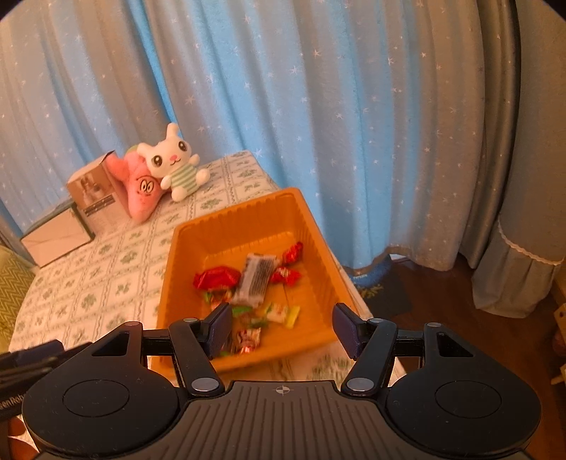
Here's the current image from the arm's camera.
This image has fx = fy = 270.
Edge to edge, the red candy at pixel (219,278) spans 3.3 cm.
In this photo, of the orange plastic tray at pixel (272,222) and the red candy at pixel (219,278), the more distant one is the orange plastic tray.
